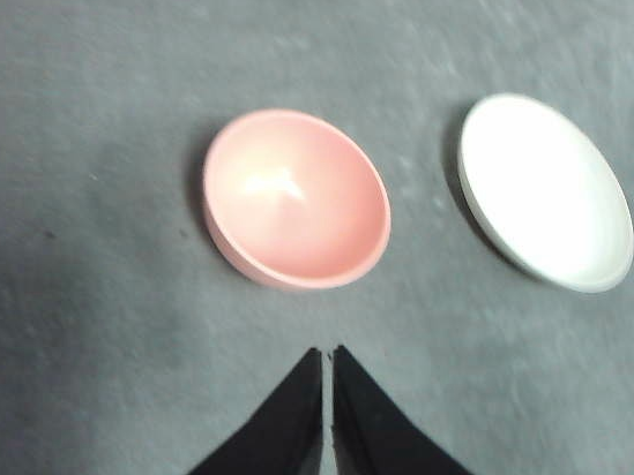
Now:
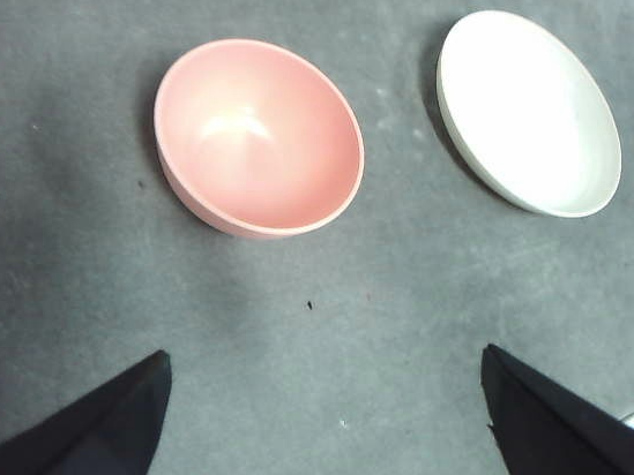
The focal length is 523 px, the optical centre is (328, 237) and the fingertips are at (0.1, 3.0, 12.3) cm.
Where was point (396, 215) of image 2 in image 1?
[415, 276]
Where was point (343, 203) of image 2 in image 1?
[367, 260]
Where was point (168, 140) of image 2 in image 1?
[213, 195]
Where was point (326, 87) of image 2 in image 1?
[356, 155]
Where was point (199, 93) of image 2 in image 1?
[243, 156]
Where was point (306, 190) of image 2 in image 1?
[333, 247]
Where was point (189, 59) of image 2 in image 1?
[236, 126]
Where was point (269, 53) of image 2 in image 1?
[307, 124]
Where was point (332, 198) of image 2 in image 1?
[357, 256]
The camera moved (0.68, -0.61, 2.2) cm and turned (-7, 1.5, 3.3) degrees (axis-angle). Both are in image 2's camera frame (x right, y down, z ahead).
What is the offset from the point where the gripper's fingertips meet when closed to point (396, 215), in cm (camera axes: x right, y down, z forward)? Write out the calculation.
In image 1: (415, 276)
Lens distortion: small
Without the rotation = (415, 276) rotated by (7, -1.5, -3.3) degrees = (401, 207)
Shift in y = 207 − 215 = -8 px, too small to triangulate
Estimated depth ≈ 38.4 cm
Right of the camera = (x − centre x) × depth ÷ focal length = (396 − 328) × 38.4 ÷ 523 = 5.0 cm
Down from the camera = (y − centre y) × depth ÷ focal length = (215 − 237) × 38.4 ÷ 523 = -1.6 cm
From the fingertips = (right, down, depth) − fingertips = (5.0, -1.6, 38.4) − (0.1, 3.0, 12.3) = (4.9, -4.6, 26.1) cm
Would closing now pinch that exact spot? no
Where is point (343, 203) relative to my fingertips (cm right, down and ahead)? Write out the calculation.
In image 1: (367, 260)
Lens distortion: small
Without the rotation = (367, 260) rotated by (7, -1.5, -3.3) degrees = (353, 194)
Shift in x = 353 − 343 = 10 px
Pixels from centre = 353 − 328 = 25 px
Depth = (focal length × move right − pixels from centre × move ahead) ÷ shift = (523 × 0.68 − 25 × 2.2) ÷ 10 = (355.64 − 55) ÷ 10 = 300.64 ÷ 10 = 30.1 cm
Right of the camera = (x − centre x) × depth ÷ focal length = (343 − 328) × 30.1 ÷ 523 = 0.9 cm
Down from the camera = (y − centre y) × depth ÷ focal length = (203 − 237) × 30.1 ÷ 523 = -2.0 cm
From the fingertips = (right, down, depth) − fingertips = (0.9, -2.0, 30.1) − (0.1, 3.0, 12.3) = (0.8, -5.0, 17.8) cm
Would closing now pinch that exact spot? no
